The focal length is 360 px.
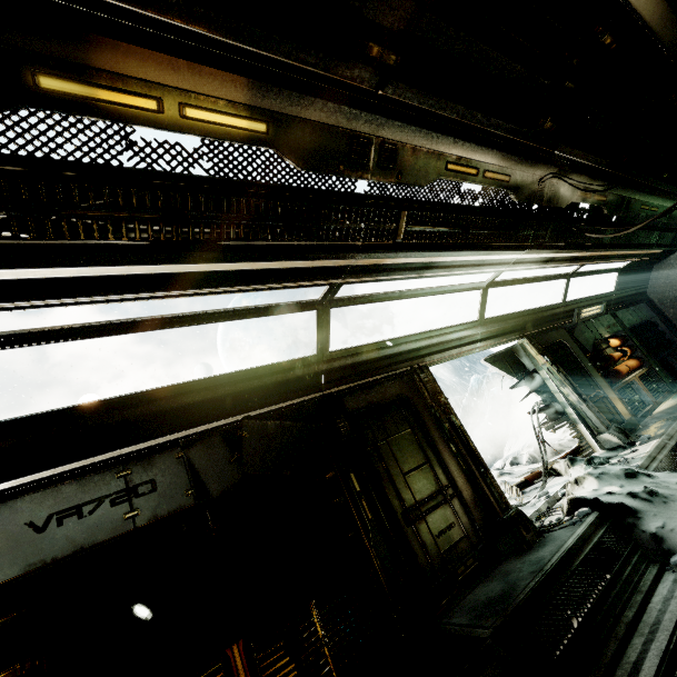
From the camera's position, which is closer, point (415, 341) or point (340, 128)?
point (340, 128)

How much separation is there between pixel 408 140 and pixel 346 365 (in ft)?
9.05

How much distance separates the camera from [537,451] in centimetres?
1152

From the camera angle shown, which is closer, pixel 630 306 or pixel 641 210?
pixel 641 210

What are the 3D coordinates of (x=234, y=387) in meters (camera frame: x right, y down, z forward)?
(-1.16, 0.54, 3.92)

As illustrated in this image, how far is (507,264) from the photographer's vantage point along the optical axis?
601 centimetres

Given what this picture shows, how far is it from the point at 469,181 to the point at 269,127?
2.70m

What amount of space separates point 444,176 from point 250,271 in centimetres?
249

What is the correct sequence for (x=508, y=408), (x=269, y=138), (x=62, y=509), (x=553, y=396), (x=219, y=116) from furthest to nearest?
1. (x=508, y=408)
2. (x=553, y=396)
3. (x=62, y=509)
4. (x=269, y=138)
5. (x=219, y=116)

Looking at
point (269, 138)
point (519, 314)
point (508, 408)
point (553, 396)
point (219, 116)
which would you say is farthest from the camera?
point (508, 408)

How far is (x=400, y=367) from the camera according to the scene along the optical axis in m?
5.58

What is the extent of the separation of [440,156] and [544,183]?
2493 mm

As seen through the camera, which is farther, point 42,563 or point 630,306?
point 630,306

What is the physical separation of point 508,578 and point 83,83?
18.7 feet

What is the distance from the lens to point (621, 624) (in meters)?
3.29

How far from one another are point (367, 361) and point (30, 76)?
4.21 meters

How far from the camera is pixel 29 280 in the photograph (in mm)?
2301

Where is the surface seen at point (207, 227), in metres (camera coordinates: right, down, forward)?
(-1.02, -0.87, 2.74)

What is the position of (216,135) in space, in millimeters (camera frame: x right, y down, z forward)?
(-875, -1454, 2507)

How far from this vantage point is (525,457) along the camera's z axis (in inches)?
468

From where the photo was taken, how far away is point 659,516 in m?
4.23

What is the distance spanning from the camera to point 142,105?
2.20m

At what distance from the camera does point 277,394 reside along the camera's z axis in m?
4.29
